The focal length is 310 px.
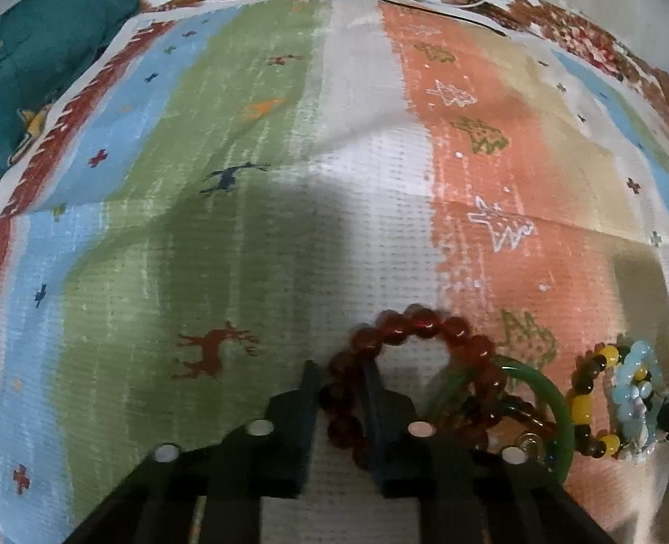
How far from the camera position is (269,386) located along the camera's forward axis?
0.361ft

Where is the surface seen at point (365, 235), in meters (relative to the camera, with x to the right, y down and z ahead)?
(0.014, -0.017, 0.140)

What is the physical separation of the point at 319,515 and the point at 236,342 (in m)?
0.076

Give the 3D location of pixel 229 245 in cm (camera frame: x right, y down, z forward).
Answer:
(-4.7, -1.2, 13.2)

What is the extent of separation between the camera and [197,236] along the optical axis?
13.0 cm

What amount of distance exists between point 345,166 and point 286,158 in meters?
0.030

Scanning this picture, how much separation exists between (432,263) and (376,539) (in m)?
0.120

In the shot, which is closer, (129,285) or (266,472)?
(266,472)

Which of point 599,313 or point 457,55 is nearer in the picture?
point 599,313

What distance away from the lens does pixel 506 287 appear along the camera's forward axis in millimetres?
132

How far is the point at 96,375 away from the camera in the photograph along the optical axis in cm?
10.3

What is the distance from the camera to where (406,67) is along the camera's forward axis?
0.708 feet

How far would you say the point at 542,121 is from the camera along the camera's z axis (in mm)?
202

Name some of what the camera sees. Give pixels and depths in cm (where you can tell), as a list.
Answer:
- striped cloth [233,216]: 13.2 cm
- green bangle [552,393]
- dark red bead bracelet [422,320]
- teal cloth [9,92]

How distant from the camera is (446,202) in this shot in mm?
150

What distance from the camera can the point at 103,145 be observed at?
0.175 meters

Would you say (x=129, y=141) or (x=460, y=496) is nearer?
(x=460, y=496)

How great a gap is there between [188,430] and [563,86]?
49.2 cm
